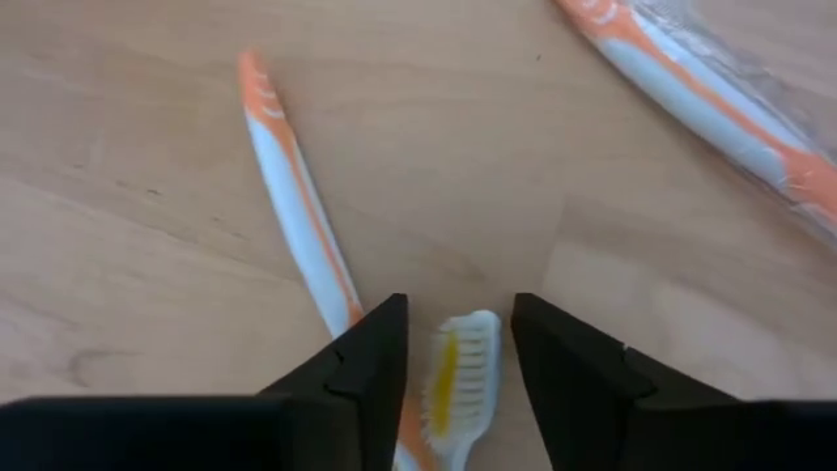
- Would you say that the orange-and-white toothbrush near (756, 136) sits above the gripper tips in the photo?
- Yes.
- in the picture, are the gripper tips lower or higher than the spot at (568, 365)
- Higher.
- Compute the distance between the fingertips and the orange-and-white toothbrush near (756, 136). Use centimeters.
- 8.2 cm.
